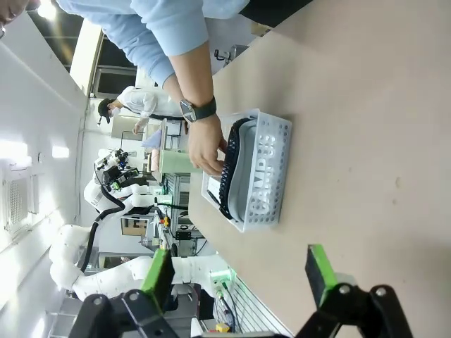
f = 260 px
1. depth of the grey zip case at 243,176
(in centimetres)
Looks like 45.9cm.
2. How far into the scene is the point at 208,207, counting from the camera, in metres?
Depth: 0.864m.
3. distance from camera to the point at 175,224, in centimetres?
I'd say 229.9cm.
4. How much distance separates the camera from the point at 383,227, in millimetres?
It's about 250mm away.
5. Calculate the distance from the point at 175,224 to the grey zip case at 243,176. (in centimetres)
They're about 195.8cm apart.
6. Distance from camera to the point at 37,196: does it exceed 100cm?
Yes
